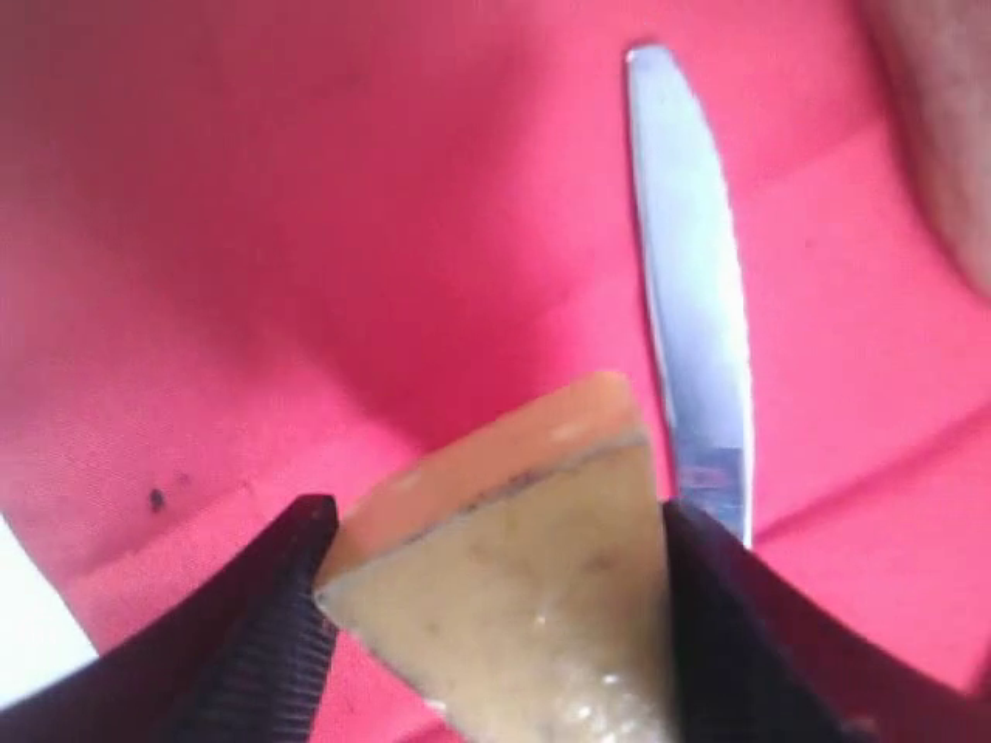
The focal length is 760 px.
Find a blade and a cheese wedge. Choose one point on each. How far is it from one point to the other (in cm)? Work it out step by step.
Blade: pixel (692, 282), depth ≈ 14.1 cm
Cheese wedge: pixel (500, 571), depth ≈ 9.5 cm
Offset across the image ≈ 5.3 cm
Depth offset = 14.1 - 9.5 = 4.6 cm
Straight-line distance = √(offset across the image² + depth offset²) = √(5.3² + 4.6²) = 7.0 cm
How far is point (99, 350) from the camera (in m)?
0.146
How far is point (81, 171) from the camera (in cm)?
14.0
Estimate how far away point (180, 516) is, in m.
0.150
